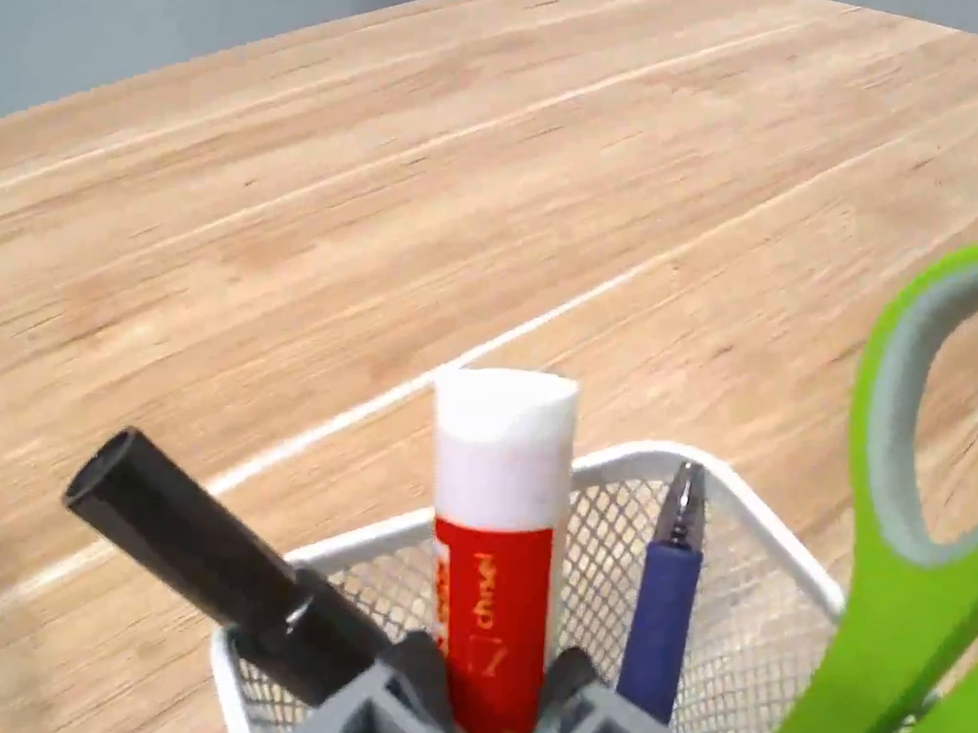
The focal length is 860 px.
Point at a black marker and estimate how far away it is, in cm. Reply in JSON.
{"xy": [213, 551], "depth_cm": 12.2}
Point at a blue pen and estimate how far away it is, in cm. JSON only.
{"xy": [664, 598], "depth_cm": 15.7}
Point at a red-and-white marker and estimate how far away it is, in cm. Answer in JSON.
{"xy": [498, 598], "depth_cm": 10.2}
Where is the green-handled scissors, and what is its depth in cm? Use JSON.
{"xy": [889, 664], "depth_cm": 11.6}
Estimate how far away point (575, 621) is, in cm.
17.7
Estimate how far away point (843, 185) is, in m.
0.490
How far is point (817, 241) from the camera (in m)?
0.441
